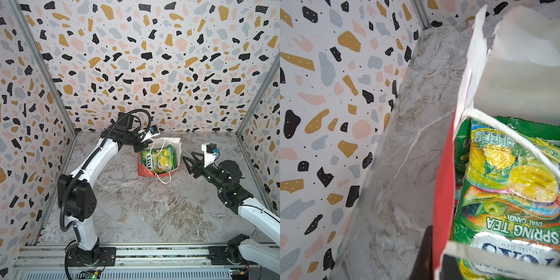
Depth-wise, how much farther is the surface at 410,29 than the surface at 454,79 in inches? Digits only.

5.9

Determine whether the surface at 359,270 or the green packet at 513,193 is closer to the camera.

green packet at 513,193

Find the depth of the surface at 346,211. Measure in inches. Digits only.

17.7

